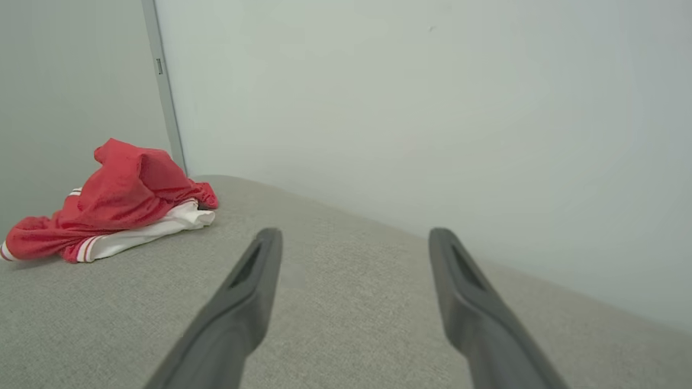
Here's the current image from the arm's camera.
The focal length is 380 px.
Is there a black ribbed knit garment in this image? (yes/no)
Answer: no
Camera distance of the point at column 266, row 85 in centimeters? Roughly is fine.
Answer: 79 cm
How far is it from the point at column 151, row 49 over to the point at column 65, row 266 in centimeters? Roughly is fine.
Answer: 70 cm
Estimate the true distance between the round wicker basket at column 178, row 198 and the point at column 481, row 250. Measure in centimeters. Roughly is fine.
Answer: not visible
